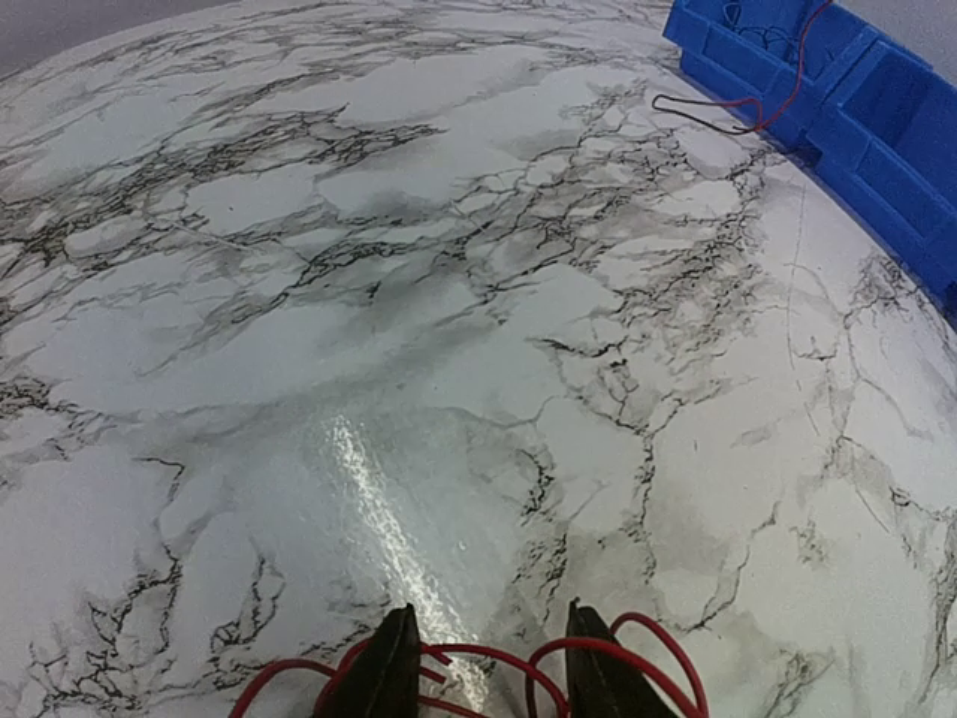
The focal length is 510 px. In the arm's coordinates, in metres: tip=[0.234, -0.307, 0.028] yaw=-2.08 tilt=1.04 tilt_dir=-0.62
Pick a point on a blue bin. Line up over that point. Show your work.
Blue bin: pixel (872, 171)
Spot straight below the gripper: (477, 639)
Gap right in the picture ≈ 0.251 m
Gap up in the picture ≈ 0.234 m
Picture right, in the arm's axes = (cos(yaw), sin(yaw)) = (cos(-2.08), sin(-2.08)) = (-0.487, -0.873)
Picture up, in the arm's axes = (-sin(yaw), cos(yaw)) = (0.873, -0.487)
Move = gap right × picture right + gap up × picture up = 0.251 × (-0.487, -0.873) + 0.234 × (0.873, -0.487) = (0.082, -0.333) m
Target = tip + move = (0.234, -0.307) + (0.082, -0.333) = (0.316, -0.640) m
Distance to move = √(0.082² + (-0.333)²) = 0.343 m
Lined up already (within 0.02 m)? 0.343 ≥ 0.02, so no
